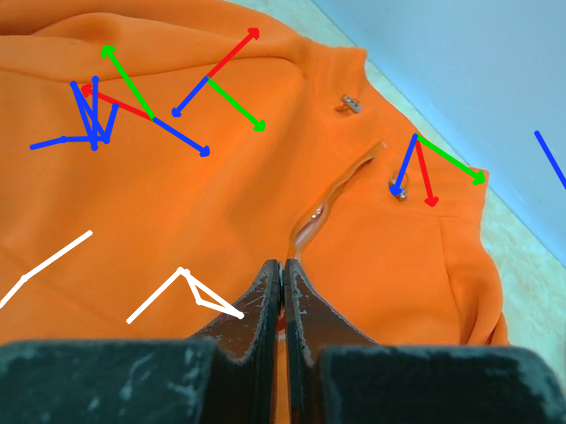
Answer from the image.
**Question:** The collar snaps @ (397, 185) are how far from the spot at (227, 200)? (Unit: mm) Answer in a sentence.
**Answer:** The real-world distance between the spot at (227, 200) and the collar snaps @ (397, 185) is approximately 181 mm.

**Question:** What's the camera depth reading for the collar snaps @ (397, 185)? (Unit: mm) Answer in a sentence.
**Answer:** Looking through the camera, the collar snaps @ (397, 185) are about 369 mm away.

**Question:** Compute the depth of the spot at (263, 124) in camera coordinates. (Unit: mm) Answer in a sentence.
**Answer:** From the lens, the spot at (263, 124) is about 303 mm away.

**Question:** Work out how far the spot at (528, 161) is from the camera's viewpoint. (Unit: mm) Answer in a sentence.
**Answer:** Relative to the camera, the spot at (528, 161) sits at a depth of 451 mm.

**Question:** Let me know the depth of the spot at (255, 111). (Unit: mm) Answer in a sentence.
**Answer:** In this image, the depth of the spot at (255, 111) is roughly 307 mm.

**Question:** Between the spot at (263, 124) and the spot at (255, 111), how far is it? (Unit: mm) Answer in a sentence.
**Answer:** From the spot at (255, 111) to the spot at (263, 124) it is 14 mm.

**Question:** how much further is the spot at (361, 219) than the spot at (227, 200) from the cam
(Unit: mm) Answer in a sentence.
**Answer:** The depth offset of the spot at (361, 219) relative to the spot at (227, 200) is 68 mm.

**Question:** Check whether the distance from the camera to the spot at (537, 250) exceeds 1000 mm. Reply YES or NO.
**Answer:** NO.

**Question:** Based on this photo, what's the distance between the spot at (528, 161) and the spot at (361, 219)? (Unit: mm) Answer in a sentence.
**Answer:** distance from the spot at (528, 161) to the spot at (361, 219) is roughly 264 mm

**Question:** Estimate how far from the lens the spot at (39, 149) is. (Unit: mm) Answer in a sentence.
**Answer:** The estimated depth of the spot at (39, 149) from the camera is 234 mm.

